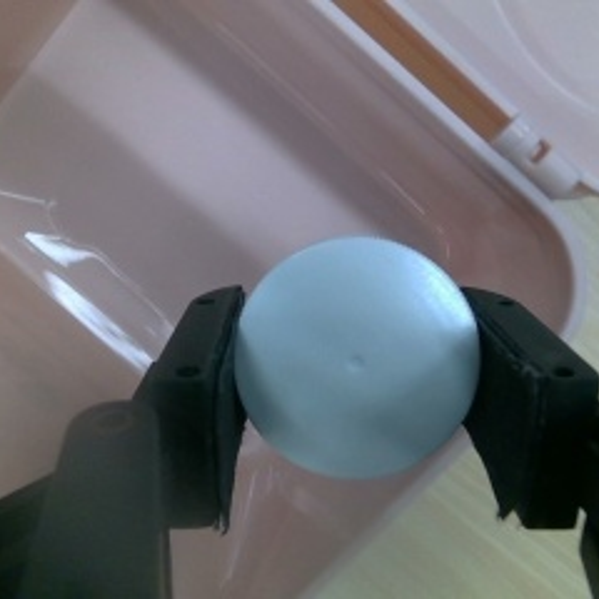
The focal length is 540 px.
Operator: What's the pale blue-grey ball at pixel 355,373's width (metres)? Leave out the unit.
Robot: 0.039
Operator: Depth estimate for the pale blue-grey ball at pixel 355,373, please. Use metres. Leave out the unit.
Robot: 0.084
